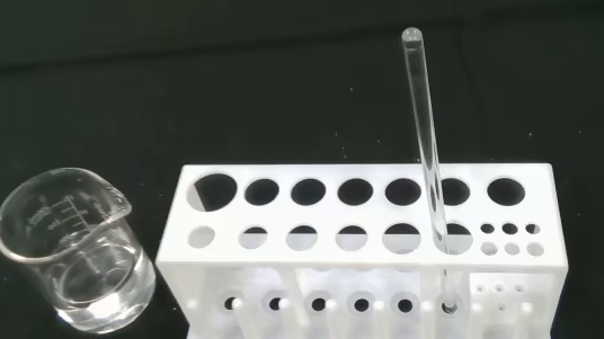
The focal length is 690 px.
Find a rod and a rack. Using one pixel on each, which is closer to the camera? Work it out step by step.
Rod: pixel (427, 162), depth: about 31.3 cm
Rack: pixel (361, 252), depth: about 37.7 cm
Comparison: 31.3 < 37.7
Answer: rod
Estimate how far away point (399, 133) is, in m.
0.551
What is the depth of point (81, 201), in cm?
44.7
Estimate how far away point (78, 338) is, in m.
0.457
